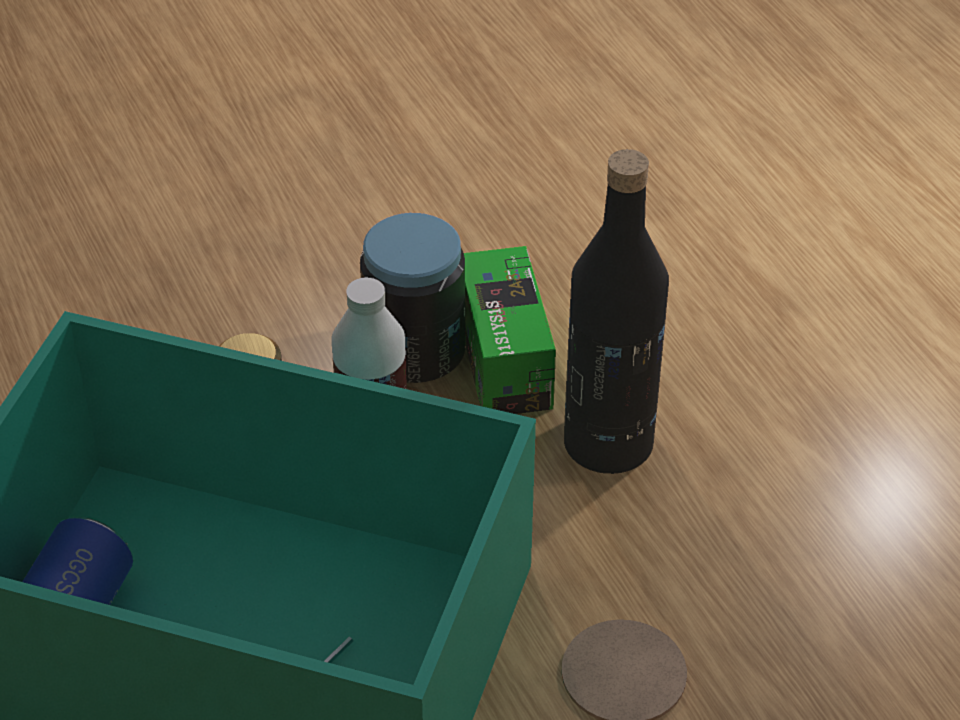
### With the gripper opened to 0.3 ft, will the bottle near <616, 330> fit between the fingers? (yes/no)
Yes

### In this picture, how far from the camera is the bottle near <616, 330>? I need it in feet. Round it.
About 5 ft

### Please tell me the depth of the box as seen from the camera. I need it in feet. Round it.
About 5 ft

### What is the Euclidean distance between the coaster near <624, 671> and the box near <508, 332>? I need it in feet. Round it.
About 1 ft

